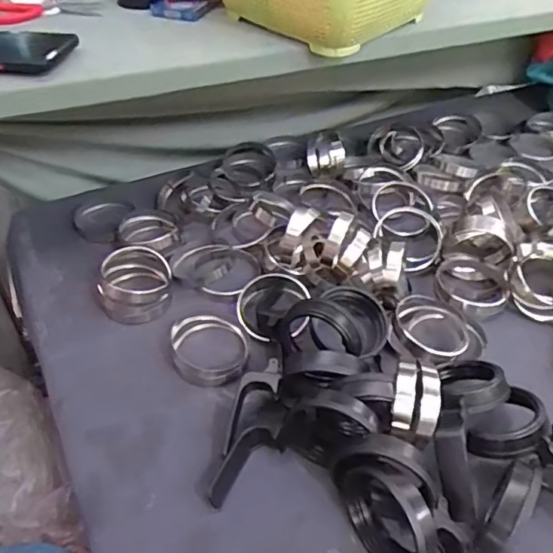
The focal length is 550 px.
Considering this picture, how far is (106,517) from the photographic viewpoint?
0.41 metres

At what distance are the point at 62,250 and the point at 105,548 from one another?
353mm

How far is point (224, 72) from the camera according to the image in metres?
0.57

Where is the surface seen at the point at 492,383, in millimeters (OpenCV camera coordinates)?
(166, 82, 432)

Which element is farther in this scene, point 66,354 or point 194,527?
point 66,354

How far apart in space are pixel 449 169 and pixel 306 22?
0.902ft

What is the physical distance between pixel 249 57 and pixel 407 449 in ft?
1.35

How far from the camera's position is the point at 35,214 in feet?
2.22

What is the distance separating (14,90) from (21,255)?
0.19 meters

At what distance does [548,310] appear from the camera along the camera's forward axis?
550 millimetres

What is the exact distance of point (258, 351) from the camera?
512 millimetres

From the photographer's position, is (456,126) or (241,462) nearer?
(241,462)

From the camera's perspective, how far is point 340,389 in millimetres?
415

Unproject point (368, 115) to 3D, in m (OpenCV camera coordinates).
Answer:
(0.154, -0.272, 0.927)

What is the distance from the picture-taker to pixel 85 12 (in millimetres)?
650

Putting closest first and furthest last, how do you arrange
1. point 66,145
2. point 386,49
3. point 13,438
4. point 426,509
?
point 426,509 → point 386,49 → point 66,145 → point 13,438

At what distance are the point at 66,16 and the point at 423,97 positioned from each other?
577 millimetres

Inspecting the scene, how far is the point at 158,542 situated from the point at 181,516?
23 millimetres

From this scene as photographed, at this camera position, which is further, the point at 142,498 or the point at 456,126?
the point at 456,126

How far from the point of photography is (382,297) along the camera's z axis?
0.54 m

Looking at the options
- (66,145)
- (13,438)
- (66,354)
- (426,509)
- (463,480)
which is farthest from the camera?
(13,438)

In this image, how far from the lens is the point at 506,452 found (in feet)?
1.36

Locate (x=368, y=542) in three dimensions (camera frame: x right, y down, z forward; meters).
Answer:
(0.062, 0.181, 0.382)
